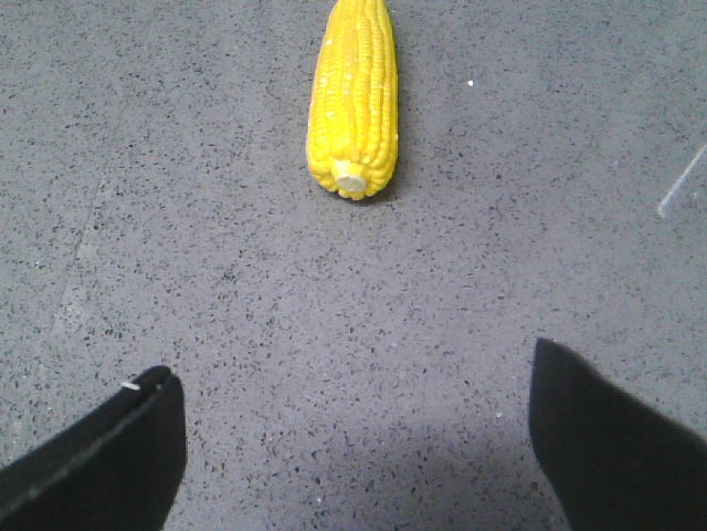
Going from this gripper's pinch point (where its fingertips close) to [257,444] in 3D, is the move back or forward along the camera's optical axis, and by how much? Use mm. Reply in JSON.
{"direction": "forward", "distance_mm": 129}

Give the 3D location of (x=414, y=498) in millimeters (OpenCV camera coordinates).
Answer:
(28, 105, 235)

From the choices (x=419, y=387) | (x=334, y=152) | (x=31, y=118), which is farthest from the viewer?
(x=31, y=118)

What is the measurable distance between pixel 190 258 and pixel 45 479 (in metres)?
0.228

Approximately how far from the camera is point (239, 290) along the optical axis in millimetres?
286

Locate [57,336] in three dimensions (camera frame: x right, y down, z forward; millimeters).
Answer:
(-144, 41, 271)

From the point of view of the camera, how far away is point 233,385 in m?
0.259

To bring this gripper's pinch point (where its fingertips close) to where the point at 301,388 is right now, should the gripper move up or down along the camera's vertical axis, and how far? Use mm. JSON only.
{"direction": "down", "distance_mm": 33}

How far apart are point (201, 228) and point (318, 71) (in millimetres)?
116

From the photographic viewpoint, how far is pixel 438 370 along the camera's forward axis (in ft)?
0.868

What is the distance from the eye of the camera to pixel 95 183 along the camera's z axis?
0.321m

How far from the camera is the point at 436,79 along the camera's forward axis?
1.222 ft

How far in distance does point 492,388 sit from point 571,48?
0.263m

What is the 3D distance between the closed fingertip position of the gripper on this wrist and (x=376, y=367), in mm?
150

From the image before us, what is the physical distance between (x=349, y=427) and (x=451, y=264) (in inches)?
4.04

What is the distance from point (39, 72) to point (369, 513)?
13.60 inches

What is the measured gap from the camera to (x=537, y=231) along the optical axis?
0.308m

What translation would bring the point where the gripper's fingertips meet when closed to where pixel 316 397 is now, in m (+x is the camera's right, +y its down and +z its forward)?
(-0.019, 0.036, 0.140)

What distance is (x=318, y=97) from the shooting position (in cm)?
30.6

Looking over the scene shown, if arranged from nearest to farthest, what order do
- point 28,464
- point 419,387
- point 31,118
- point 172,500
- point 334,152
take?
point 28,464
point 172,500
point 419,387
point 334,152
point 31,118

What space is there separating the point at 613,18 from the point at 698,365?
10.66 inches

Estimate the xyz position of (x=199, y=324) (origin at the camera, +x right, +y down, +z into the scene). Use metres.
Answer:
(-0.076, 0.036, 0.275)

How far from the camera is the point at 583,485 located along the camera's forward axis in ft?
0.314

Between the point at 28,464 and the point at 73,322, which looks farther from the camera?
the point at 73,322

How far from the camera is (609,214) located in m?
0.315

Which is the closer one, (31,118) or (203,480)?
(203,480)

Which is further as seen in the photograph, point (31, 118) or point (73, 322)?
point (31, 118)
